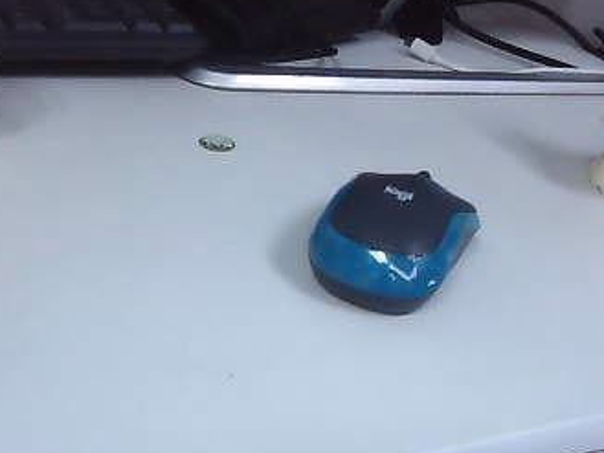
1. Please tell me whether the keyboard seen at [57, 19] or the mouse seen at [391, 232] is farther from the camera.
The keyboard
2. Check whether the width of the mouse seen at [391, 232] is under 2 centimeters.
No
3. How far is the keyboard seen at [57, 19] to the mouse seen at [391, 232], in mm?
252 millimeters
